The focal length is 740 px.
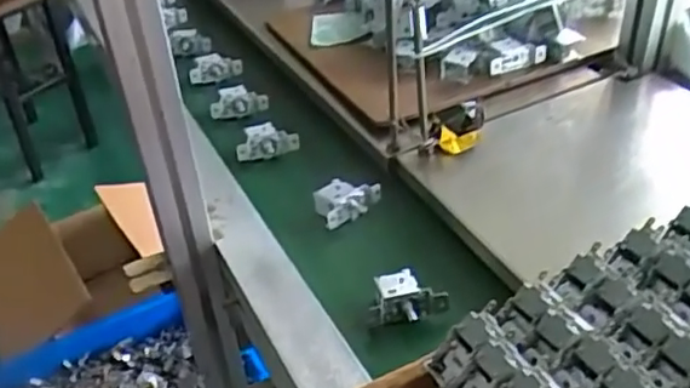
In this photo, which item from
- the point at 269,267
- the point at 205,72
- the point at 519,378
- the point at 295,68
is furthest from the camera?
the point at 205,72

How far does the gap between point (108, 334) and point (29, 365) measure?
0.436ft

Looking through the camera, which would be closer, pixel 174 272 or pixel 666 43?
pixel 174 272

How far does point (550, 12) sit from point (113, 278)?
0.956 meters

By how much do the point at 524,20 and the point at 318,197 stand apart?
0.351 m

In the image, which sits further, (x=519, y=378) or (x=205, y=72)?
(x=205, y=72)

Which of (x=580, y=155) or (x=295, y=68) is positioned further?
(x=295, y=68)

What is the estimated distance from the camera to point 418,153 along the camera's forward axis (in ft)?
2.416

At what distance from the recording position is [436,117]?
0.723 metres

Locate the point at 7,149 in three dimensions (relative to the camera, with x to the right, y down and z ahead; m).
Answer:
(-1.047, -0.137, 2.294)

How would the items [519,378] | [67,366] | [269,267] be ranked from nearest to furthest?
[519,378]
[269,267]
[67,366]

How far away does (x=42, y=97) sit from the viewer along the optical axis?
2.381 metres

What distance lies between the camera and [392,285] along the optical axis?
586 mm

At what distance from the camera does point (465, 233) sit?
679 millimetres

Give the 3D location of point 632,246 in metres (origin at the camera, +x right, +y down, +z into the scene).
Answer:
(0.193, 0.035, 0.497)

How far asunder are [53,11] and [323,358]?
6.988 feet

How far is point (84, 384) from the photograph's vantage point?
1.184m

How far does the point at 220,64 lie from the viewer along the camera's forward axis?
0.955 m

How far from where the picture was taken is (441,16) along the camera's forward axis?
90.6cm

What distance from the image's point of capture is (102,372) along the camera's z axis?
3.987 feet

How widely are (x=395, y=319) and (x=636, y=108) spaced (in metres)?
0.389

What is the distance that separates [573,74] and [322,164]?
1.030 feet

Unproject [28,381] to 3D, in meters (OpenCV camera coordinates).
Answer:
(-0.510, 0.301, 1.190)
